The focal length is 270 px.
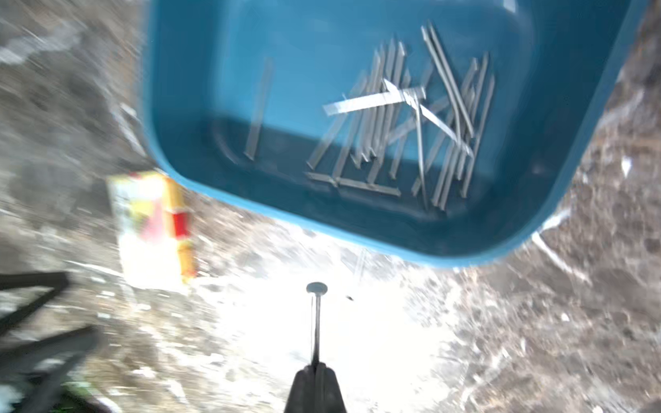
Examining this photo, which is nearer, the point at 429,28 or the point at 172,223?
the point at 429,28

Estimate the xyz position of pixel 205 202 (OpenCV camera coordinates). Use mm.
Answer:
(-120, -3, 248)

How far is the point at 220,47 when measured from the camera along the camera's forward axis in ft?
0.736

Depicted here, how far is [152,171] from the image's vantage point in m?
0.258

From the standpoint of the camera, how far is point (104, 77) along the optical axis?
0.260 meters

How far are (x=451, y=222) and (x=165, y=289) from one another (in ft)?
0.925

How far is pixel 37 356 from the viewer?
133 mm

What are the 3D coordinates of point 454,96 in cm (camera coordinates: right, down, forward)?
(8.1, -6.7, 19.0)

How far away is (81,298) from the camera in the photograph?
0.303 metres

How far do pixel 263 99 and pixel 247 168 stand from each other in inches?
2.12

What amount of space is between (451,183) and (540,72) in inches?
2.89

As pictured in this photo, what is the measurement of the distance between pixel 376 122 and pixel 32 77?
1.247ft

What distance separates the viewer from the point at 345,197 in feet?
0.681

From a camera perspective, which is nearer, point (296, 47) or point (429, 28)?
point (429, 28)

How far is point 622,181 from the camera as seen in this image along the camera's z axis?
0.588 ft

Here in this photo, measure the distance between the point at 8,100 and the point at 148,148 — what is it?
209mm

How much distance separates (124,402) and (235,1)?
0.436 metres

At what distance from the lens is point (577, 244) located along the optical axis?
0.187m

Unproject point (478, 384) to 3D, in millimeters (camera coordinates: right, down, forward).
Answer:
(115, 130, 209)

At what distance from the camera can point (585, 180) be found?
0.601 ft

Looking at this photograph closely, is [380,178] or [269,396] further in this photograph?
[269,396]
